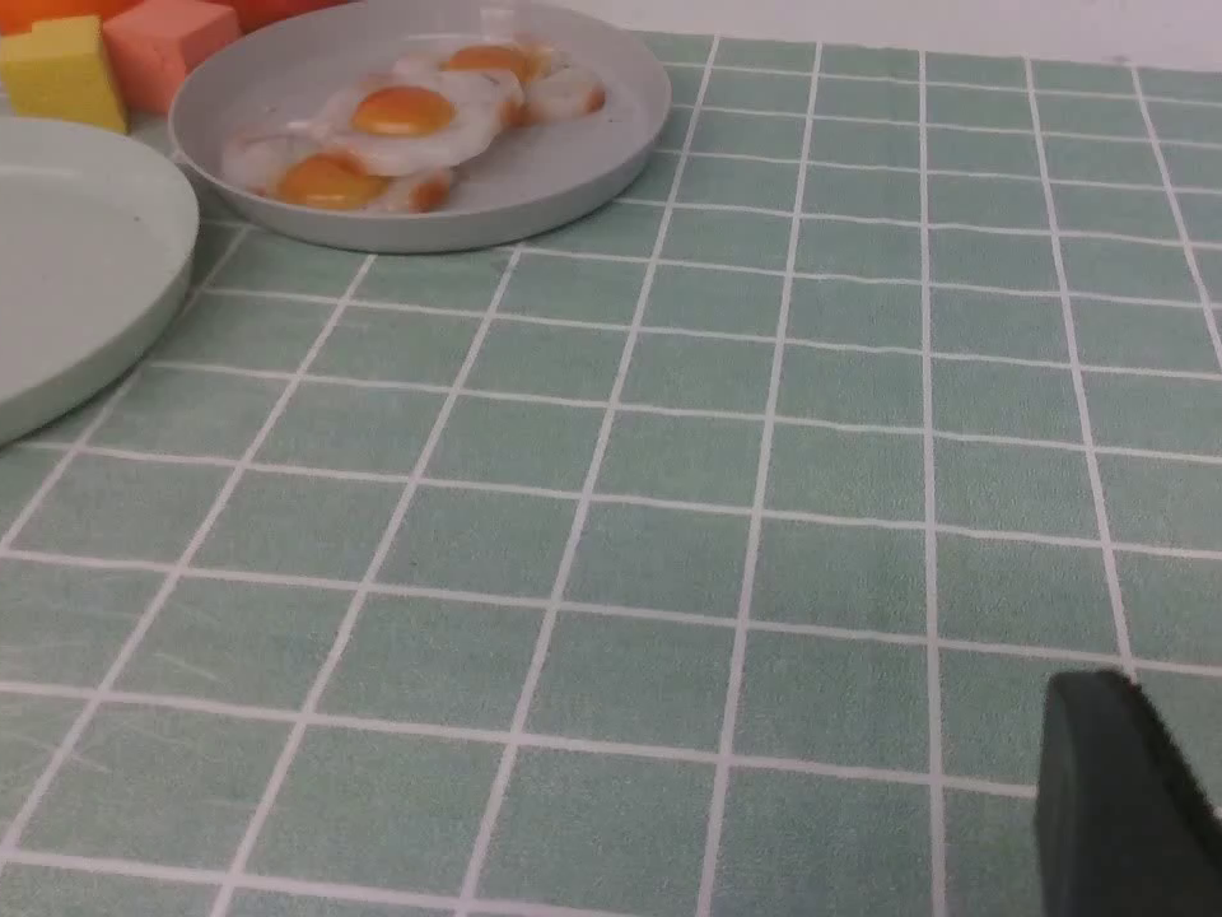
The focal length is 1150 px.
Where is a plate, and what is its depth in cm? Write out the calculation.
Location: (556, 167)
Edges: (169, 126), (663, 126)
Size in pixels = 663 - 169 = 494 px
Actual size ≈ 18.0 cm
Depth = focal length * actual size / size in pixels = 1150 * 18.0 / 494 = 41.9 cm
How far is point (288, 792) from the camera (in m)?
0.252
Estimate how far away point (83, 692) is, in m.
0.269
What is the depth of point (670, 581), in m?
0.298
